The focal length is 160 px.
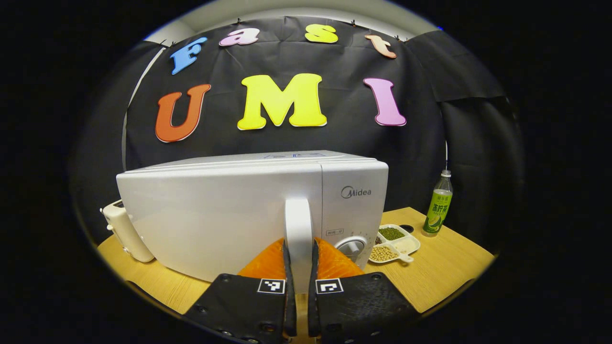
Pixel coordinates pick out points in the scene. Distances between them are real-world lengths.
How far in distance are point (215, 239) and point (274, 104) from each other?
1.820ft

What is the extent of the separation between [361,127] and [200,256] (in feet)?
2.175

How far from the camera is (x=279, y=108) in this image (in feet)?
1.752

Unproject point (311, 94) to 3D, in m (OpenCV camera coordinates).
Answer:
(0.030, -0.367, 0.542)

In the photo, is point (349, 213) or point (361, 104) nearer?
point (349, 213)

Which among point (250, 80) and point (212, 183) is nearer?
point (212, 183)

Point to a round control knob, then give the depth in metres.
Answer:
(351,247), 0.140 metres

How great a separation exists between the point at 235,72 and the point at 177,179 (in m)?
0.642

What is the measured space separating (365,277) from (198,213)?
0.522 ft

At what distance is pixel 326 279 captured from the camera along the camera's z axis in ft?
0.218

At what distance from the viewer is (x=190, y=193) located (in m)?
0.122

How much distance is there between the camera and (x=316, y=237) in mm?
135

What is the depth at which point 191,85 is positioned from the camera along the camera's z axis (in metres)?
0.432

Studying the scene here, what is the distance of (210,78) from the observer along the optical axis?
45.1cm

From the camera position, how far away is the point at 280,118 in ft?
1.770

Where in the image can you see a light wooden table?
(444, 267)

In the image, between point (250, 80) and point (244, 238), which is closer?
point (244, 238)

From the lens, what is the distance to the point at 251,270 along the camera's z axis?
7.8 cm

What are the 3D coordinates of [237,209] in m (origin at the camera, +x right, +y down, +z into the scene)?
(-0.062, 0.037, 0.129)
